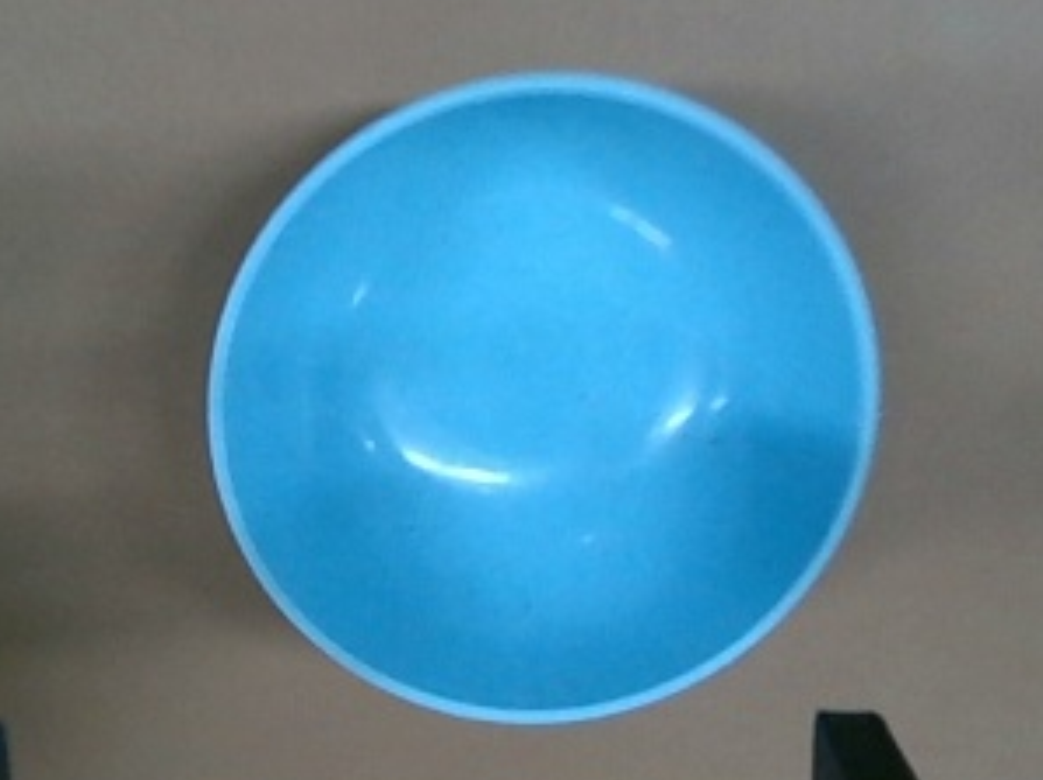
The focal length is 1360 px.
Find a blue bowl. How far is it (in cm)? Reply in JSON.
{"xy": [544, 393], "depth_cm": 31.6}
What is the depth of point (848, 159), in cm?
32.5
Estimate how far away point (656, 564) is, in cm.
30.6
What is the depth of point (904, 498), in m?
0.340
